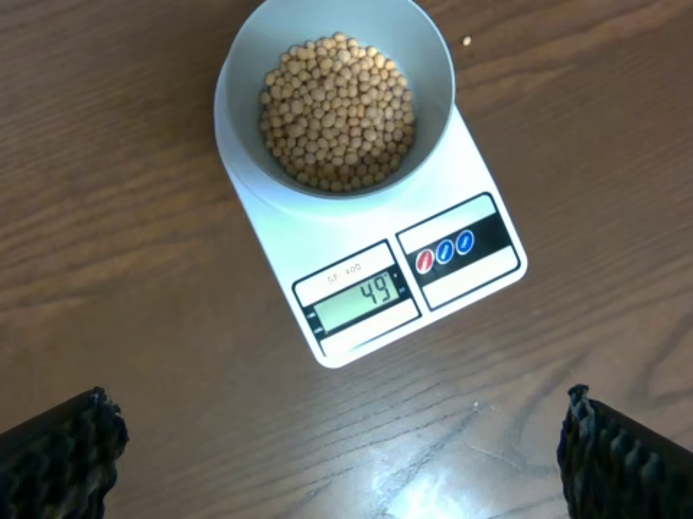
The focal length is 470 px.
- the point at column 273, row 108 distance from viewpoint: 10.7 inches.
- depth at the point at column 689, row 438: 12.4 inches.
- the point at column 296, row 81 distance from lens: 10.6 inches.
